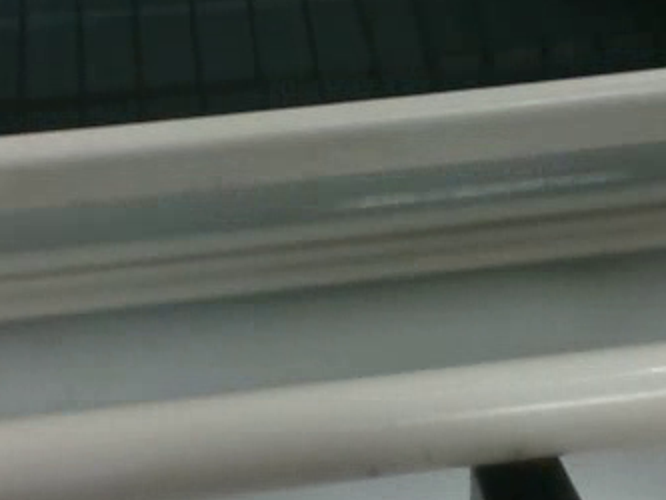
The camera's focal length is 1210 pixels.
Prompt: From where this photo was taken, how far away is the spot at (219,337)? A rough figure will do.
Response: 18 in

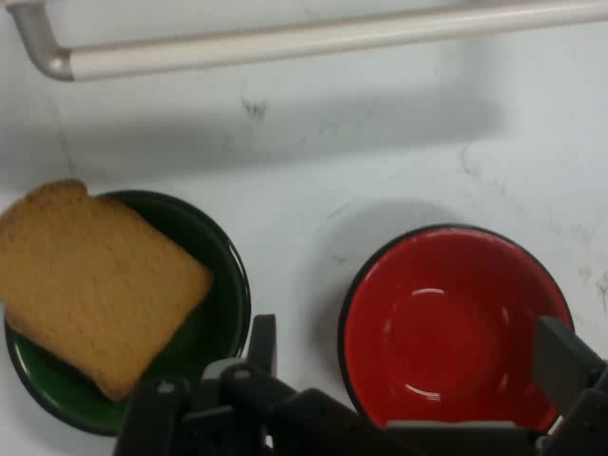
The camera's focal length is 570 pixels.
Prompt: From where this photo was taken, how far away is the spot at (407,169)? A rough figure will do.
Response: 18 in

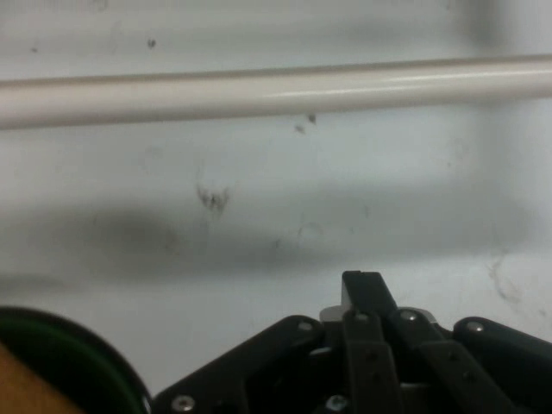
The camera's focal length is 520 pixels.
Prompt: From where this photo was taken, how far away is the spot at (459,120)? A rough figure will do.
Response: 14 in

